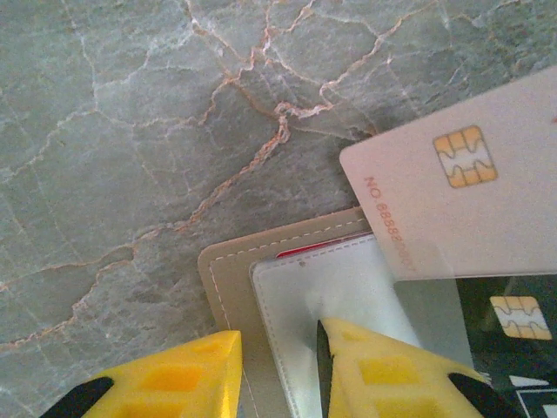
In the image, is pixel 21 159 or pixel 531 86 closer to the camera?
pixel 531 86

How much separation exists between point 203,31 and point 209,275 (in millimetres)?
63

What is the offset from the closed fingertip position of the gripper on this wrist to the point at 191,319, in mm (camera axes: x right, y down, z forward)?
(-25, -3, 5)

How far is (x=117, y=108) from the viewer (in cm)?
8.4

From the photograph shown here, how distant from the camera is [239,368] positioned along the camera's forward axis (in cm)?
8.9

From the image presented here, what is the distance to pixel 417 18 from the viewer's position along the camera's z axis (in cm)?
8.4

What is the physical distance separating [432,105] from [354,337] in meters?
0.062

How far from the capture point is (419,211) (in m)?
0.077

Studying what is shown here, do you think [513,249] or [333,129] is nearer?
[513,249]

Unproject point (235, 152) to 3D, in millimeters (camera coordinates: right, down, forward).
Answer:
(-10, -15, 89)

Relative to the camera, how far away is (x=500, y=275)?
72mm

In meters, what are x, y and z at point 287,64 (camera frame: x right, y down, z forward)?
(0.003, -0.036, 0.084)

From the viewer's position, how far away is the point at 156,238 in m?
0.093

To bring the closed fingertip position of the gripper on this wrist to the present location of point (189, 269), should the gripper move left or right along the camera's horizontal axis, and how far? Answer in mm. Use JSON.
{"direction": "left", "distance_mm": 25}

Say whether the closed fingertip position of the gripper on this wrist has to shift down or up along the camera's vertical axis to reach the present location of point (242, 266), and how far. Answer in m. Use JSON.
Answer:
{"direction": "up", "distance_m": 0.019}

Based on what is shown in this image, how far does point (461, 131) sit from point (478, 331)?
0.184 feet

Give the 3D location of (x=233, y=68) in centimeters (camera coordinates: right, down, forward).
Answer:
(-1.0, -3.5, 8.4)

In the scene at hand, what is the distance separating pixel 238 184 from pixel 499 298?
0.224 feet

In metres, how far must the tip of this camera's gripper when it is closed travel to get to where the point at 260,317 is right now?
0.008

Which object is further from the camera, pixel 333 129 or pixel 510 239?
pixel 333 129

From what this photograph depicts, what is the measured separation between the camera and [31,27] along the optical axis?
0.258ft

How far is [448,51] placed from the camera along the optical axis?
0.086m

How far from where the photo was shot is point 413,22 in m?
0.084
